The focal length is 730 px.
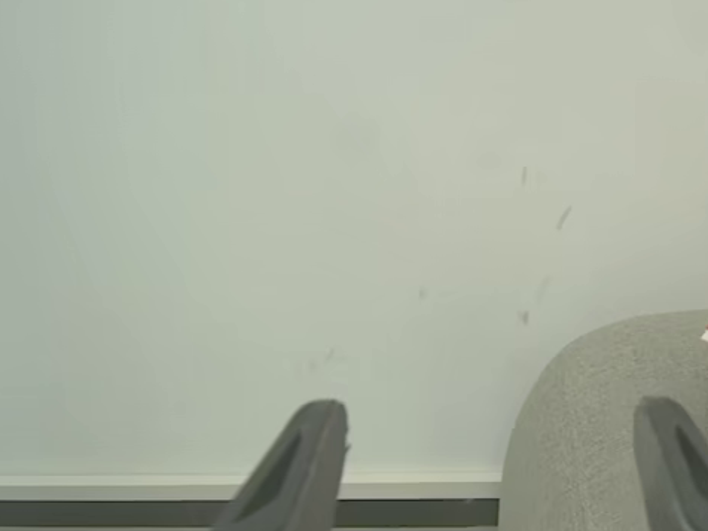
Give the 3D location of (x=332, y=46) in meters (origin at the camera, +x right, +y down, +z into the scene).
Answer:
(-0.011, -0.155, 0.570)

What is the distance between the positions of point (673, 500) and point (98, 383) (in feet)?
2.350

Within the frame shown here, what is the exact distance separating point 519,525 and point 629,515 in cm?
10.8

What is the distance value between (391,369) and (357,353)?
34 millimetres

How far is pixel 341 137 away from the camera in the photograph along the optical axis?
0.594 m

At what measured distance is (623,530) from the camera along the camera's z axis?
0.970 feet

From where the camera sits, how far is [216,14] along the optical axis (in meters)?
0.580

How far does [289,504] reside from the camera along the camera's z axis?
0.289 feet

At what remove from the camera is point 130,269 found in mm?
678

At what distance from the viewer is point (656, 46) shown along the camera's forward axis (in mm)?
517

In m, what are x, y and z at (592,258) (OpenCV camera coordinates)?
(0.197, -0.010, 0.586)

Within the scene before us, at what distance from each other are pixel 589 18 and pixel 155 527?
655mm

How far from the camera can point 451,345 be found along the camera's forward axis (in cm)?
64.6

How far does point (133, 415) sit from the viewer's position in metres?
0.745

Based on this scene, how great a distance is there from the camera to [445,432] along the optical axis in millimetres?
683

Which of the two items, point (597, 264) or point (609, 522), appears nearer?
point (609, 522)

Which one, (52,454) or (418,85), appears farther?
(52,454)

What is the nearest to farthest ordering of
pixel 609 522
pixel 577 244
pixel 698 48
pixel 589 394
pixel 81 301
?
pixel 609 522
pixel 589 394
pixel 698 48
pixel 577 244
pixel 81 301

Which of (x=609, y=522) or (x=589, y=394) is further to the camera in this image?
(x=589, y=394)

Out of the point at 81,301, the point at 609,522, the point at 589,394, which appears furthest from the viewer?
the point at 81,301

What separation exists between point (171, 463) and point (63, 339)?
0.156 meters

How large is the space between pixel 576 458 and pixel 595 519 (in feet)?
0.161

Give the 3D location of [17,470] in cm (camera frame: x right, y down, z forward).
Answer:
(-34.6, 21.5, 80.3)
